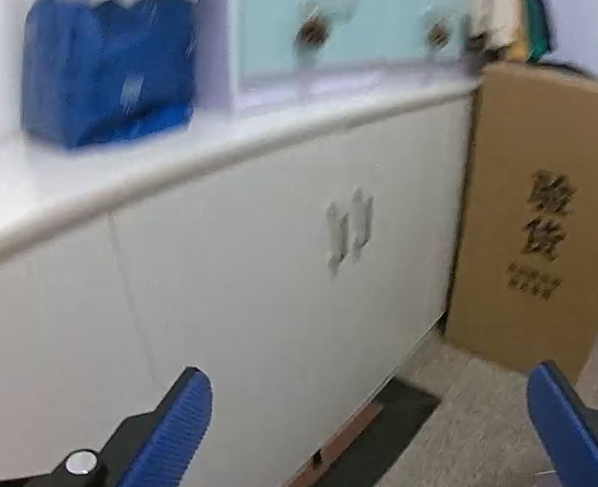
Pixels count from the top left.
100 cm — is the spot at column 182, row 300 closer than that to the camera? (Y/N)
Y.
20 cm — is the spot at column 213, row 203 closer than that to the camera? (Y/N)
N.
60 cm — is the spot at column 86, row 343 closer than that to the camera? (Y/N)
Y.
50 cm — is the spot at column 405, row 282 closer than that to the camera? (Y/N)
N.
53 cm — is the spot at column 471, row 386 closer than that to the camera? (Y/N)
N.
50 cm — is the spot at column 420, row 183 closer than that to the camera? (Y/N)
N.
